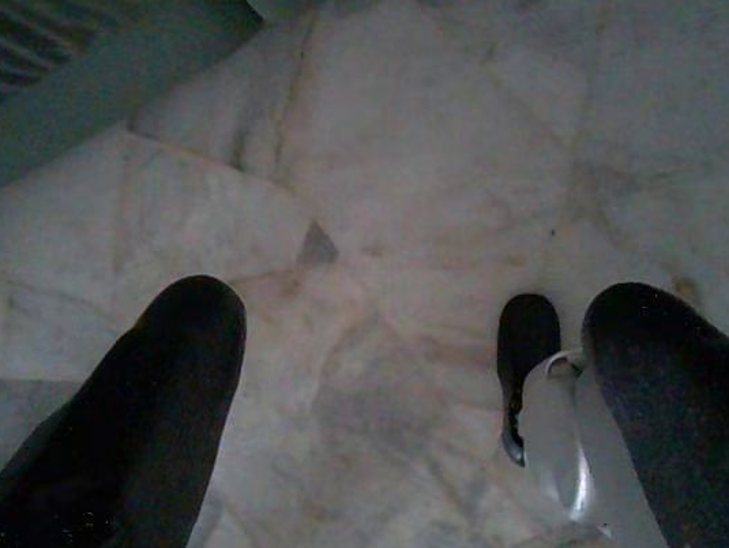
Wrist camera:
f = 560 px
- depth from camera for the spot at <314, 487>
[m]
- 0.716 meters
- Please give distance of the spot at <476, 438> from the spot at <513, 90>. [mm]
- 410 millimeters
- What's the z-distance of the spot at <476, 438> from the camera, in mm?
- 662 millimeters
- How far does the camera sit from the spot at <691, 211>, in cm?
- 60.2 centimeters
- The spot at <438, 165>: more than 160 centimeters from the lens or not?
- no
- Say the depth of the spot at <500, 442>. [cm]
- 65.5 centimeters
